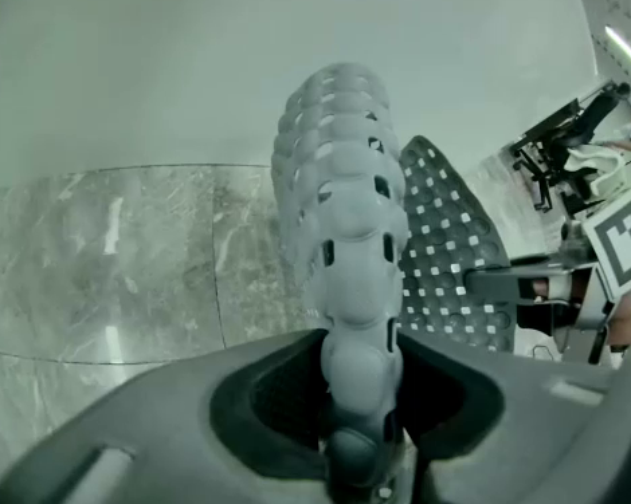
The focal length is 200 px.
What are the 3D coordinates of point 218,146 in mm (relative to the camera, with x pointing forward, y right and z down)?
(331, -183, -185)

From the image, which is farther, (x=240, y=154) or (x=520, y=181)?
(x=520, y=181)

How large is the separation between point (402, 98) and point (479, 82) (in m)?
0.15

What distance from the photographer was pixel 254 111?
0.27m

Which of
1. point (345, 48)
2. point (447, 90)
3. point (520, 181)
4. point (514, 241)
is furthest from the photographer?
point (520, 181)

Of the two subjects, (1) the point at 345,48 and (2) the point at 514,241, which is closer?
(1) the point at 345,48

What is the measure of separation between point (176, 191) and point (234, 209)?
117 millimetres

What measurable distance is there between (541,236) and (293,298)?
172.5 cm

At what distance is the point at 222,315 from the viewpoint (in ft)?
1.04

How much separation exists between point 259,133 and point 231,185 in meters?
0.11

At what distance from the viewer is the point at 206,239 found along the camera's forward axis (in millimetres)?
337

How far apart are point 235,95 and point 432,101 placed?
33.0 centimetres

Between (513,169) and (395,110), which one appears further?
(513,169)

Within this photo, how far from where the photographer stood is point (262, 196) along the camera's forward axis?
0.39 metres

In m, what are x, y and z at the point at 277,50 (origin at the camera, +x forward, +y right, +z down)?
(0.182, -0.060, -0.244)

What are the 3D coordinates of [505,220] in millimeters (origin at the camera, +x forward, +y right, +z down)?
(709, 910, -136)

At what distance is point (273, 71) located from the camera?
0.21 meters

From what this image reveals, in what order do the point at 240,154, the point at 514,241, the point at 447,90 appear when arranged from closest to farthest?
1. the point at 447,90
2. the point at 240,154
3. the point at 514,241

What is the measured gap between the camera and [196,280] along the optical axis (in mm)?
318

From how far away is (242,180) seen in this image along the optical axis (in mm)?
383

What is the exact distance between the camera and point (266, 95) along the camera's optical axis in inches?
9.80

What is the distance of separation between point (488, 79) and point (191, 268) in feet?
2.00

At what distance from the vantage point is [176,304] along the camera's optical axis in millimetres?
301
